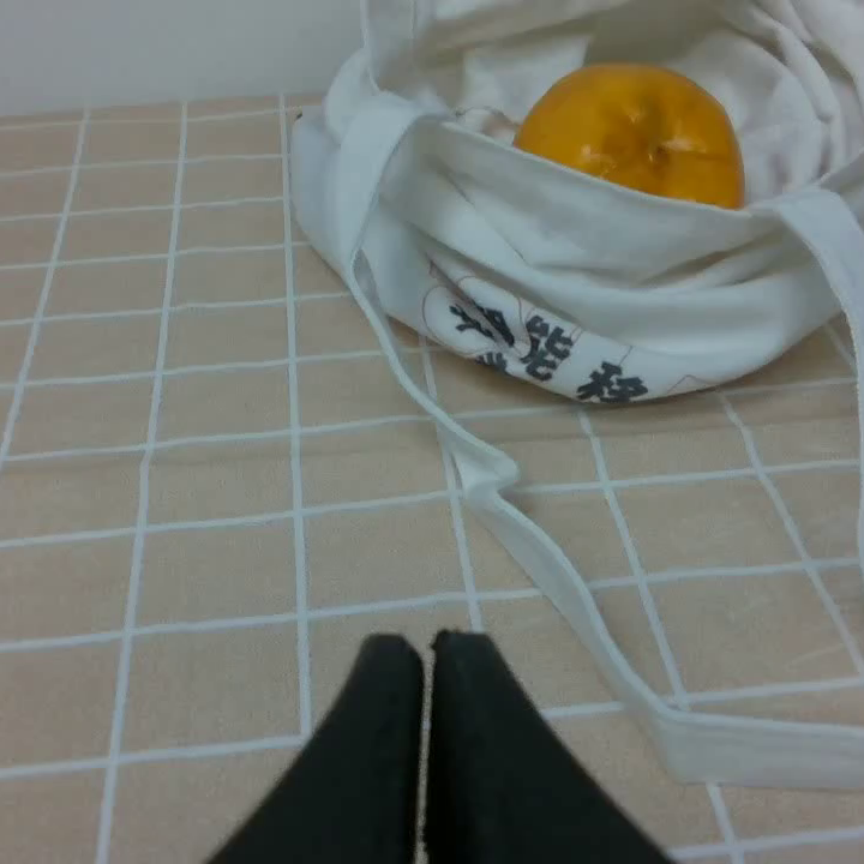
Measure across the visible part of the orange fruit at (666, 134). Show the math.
Physical size ≈ 6.9 cm
Endpoints: (544, 95), (741, 158)
Size in the image = √((741 − 544)² + (158 − 95)²) = 207 px
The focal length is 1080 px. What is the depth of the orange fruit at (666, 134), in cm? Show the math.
Depth = focal length × physical size ÷ size in the image = 1080 × 6.9 ÷ 207 = 36.0 cm
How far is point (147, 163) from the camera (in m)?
0.494
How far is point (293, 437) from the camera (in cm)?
34.9
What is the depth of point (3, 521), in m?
0.325
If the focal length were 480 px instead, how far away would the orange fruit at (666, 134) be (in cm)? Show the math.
Depth = focal length × physical size ÷ size in the image = 480 × 6.9 ÷ 207 = 16.0 cm
